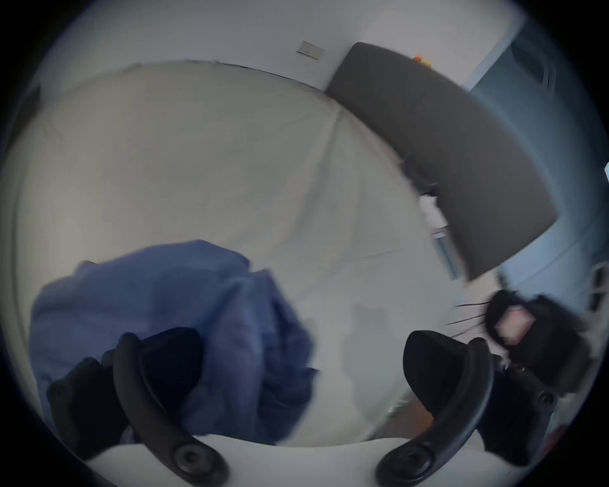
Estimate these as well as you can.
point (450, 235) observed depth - 55.8 centimeters
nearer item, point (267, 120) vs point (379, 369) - point (379, 369)
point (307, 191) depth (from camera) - 26.5 centimeters
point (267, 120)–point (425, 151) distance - 65.2 centimeters
